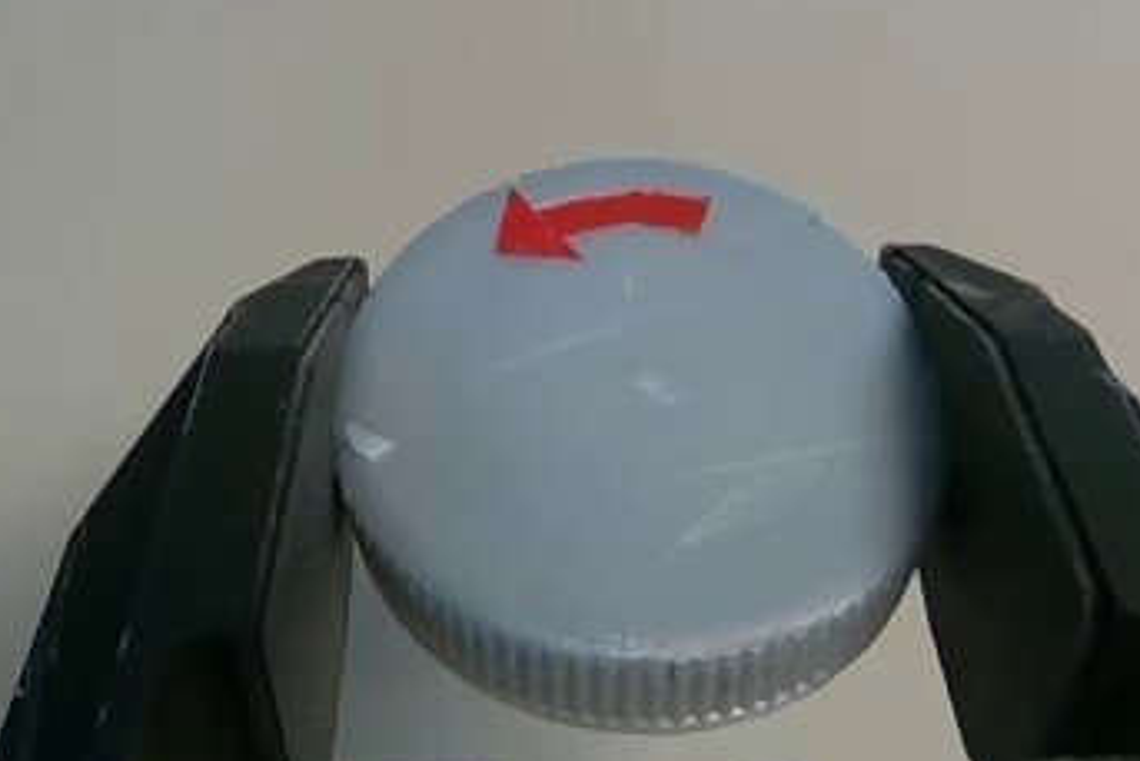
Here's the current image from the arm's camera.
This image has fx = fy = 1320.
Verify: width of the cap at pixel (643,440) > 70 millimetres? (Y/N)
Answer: N.
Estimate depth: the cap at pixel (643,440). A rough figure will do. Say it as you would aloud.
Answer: One hundred four millimetres.
